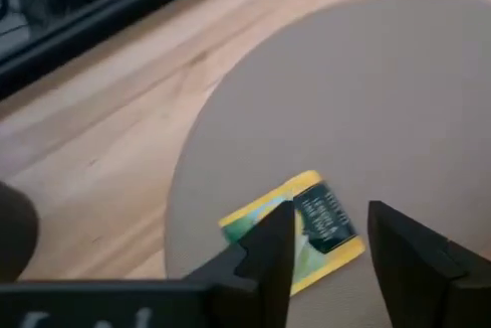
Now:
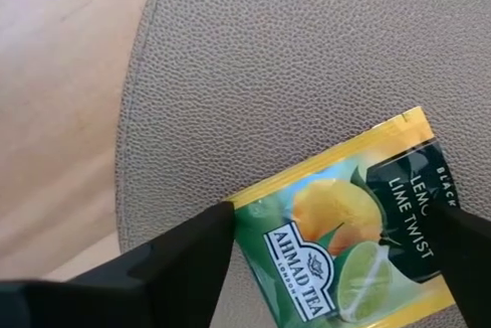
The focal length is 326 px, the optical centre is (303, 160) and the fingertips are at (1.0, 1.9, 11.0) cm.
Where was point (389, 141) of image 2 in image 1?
[300, 184]
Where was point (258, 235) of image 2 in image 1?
[238, 237]
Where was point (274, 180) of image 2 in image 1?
[244, 209]
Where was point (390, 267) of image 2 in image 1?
[309, 246]
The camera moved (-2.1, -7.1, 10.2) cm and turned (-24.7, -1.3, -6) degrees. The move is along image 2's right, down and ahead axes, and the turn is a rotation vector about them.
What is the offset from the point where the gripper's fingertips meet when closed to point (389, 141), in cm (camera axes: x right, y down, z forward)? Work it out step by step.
Same point in image 1: (300, 184)
Lens distortion: small
Without the rotation = (300, 184) rotated by (24.7, 1.3, 6) degrees = (313, 38)
Parallax in y = 38 - 141 = -103 px
Pixels from centre = 38 - 160 = -122 px
Depth = (focal length · move down - pixels from centre · move ahead) / parallax = (326 · (-7.1) - (-122) · 10.2) / (-103) = (-2314.6 - (-1244.4)) / (-103) = -1070.2 / (-103) = 10.4 cm
Right of the camera = (x - centre x) · depth / focal length = (389 - 303) · 10.4 / 326 = 2.7 cm
Down from the camera = (y - centre y) · depth / focal length = (141 - 160) · 10.4 / 326 = -0.6 cm
Offset = (right, down, depth) - fingertips = (2.7, -0.6, 10.4) - (1.0, 1.9, 11.0) = (1.7, -2.5, -0.6) cm
Is that point where the fingertips would close? no
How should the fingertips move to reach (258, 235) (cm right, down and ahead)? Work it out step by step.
Same point in image 1: (238, 237)
Lens distortion: small
Without the rotation = (238, 237) rotated by (24.7, 1.3, 6) degrees = (246, 88)
Parallax in y = 88 - 235 = -147 px
Pixels from centre = 88 - 160 = -72 px
Depth = (focal length · move down - pixels from centre · move ahead) / parallax = (326 · (-7.1) - (-72) · 10.2) / (-147) = (-2314.6 - (-734.4)) / (-147) = -1580.2 / (-147) = 10.7 cm
Right of the camera = (x - centre x) · depth / focal length = (258 - 303) · 10.7 / 326 = -1.5 cm
Down from the camera = (y - centre y) · depth / focal length = (235 - 160) · 10.7 / 326 = 2.5 cm
Offset = (right, down, depth) - fingertips = (-1.5, 2.5, 10.7) - (1.0, 1.9, 11.0) = (-2.5, 0.6, -0.3) cm
Is that point where the fingertips would close? maybe
